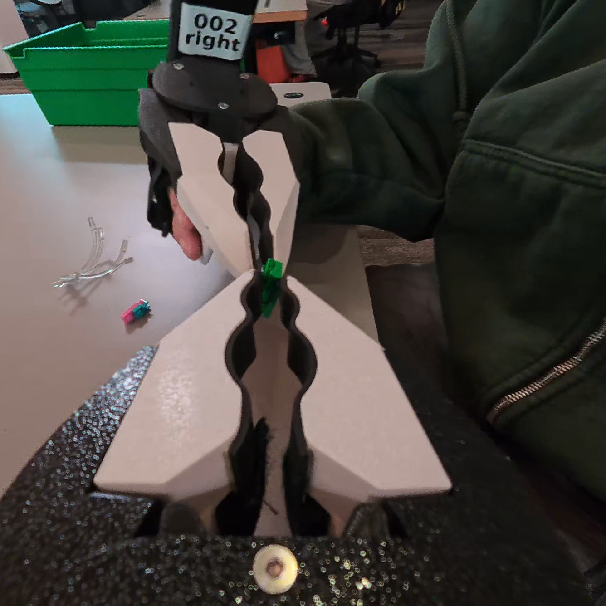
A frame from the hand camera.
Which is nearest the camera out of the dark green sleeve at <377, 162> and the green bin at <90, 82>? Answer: The dark green sleeve
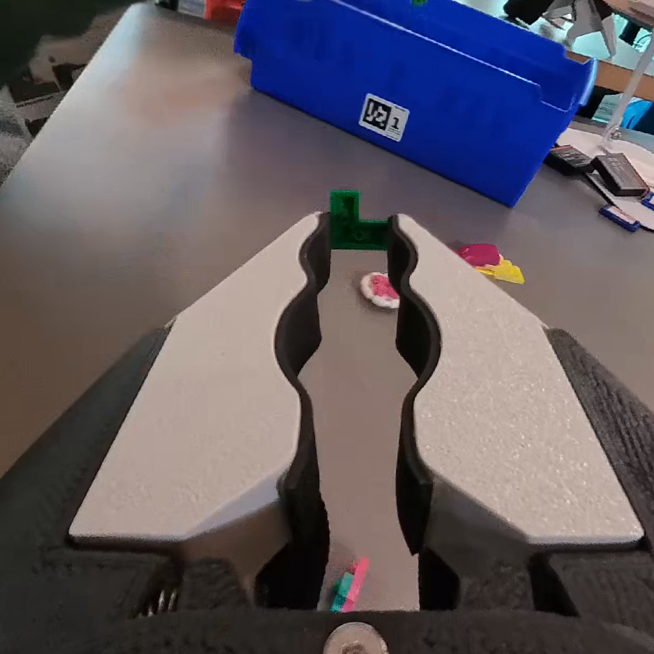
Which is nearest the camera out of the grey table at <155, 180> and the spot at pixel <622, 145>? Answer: The grey table at <155, 180>
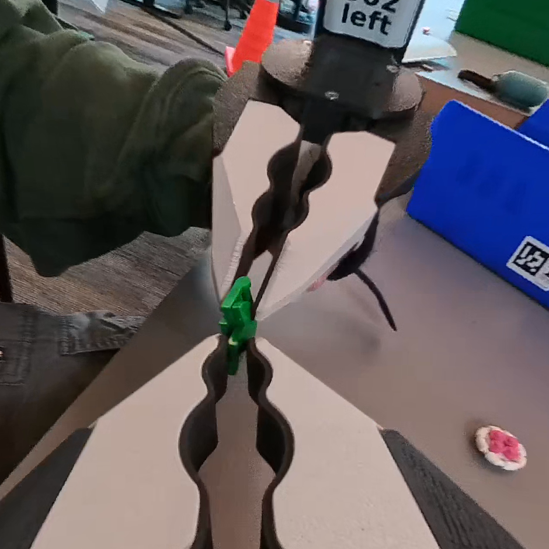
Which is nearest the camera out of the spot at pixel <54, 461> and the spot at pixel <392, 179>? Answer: The spot at pixel <54, 461>
